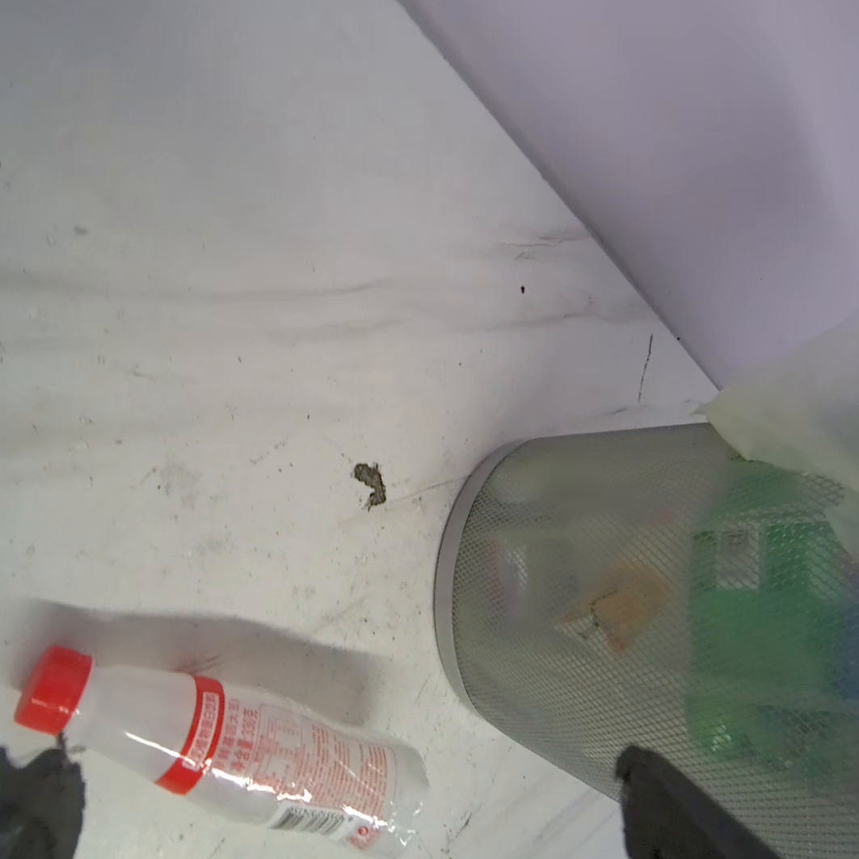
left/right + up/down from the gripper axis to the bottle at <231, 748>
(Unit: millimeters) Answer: Left by 54 millimeters and down by 116 millimeters.
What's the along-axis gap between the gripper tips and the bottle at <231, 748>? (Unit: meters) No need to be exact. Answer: 0.10 meters.
